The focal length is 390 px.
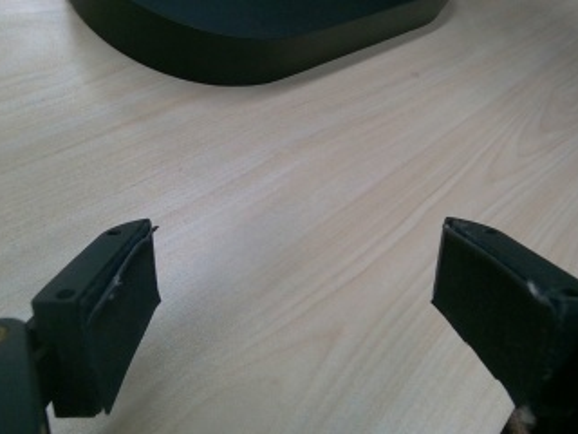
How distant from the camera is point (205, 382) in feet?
0.422

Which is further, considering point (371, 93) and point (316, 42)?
point (371, 93)

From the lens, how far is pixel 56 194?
0.139 meters

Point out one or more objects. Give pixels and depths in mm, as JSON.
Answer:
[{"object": "tray", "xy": [255, 44], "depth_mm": 177}]

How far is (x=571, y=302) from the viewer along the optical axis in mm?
66

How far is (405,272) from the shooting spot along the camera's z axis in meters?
0.181

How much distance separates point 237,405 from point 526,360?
9.0cm

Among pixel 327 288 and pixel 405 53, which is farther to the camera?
pixel 405 53

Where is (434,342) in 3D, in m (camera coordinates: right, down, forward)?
(0.060, 0.053, 0.169)

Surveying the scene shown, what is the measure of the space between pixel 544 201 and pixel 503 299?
19.9 centimetres

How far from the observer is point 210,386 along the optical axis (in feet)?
0.423

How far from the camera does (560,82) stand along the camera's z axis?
1.070 ft

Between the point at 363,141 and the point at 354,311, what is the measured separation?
0.306 feet

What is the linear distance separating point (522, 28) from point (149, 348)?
39.1 centimetres

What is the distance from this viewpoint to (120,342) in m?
0.075

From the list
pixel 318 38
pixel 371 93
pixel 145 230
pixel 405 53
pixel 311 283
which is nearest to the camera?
pixel 145 230

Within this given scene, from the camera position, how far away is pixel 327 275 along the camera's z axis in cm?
16.5

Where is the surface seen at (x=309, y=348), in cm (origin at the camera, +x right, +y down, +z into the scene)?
(0.7, 4.9, 14.8)
